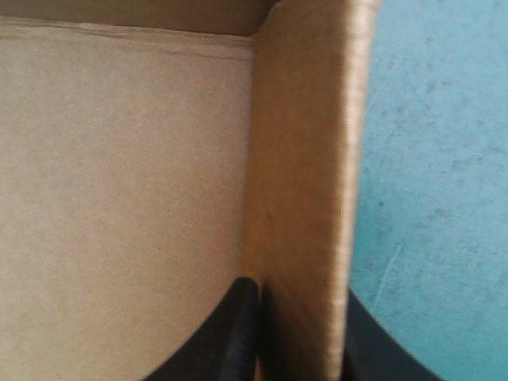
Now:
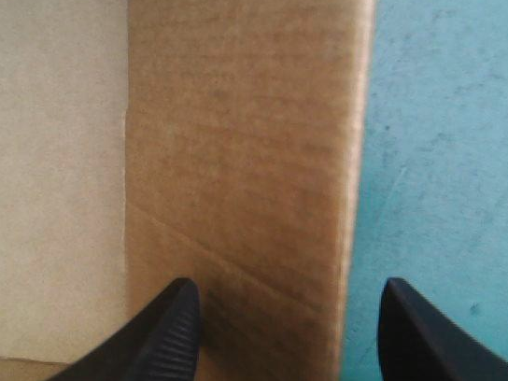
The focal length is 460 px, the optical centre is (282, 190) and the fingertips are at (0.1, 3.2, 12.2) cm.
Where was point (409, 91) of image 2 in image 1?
[403, 165]
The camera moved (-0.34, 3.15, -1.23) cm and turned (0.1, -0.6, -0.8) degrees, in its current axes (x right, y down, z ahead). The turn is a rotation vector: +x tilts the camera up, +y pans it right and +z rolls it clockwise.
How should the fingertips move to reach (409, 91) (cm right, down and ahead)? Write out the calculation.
In image 1: (403, 165)
Lens distortion: small
Without the rotation = (403, 165) rotated by (-0.1, 0.6, 0.8) degrees = (408, 167)
Shift in y = 167 - 91 = 76 px
Pixels from centre = 167 - 190 = -23 px
Depth = (focal length * move down - pixels from centre * move ahead) / shift = (460 * 3.15 - (-23) * (-1.23)) / 76 = (1449 - 28.29) / 76 = 1420.71 / 76 = 18.7 cm
Right of the camera = (x - centre x) * depth / focal length = (409 - 282) * 18.7 / 460 = 5.2 cm
Down from the camera = (y - centre y) * depth / focal length = (91 - 190) * 18.7 / 460 = -4.0 cm
Offset = (right, down, depth) - fingertips = (5.2, -4.0, 18.7) - (0.1, 3.2, 12.2) = (5.1, -7.2, 6.5) cm
Between the fingers? no
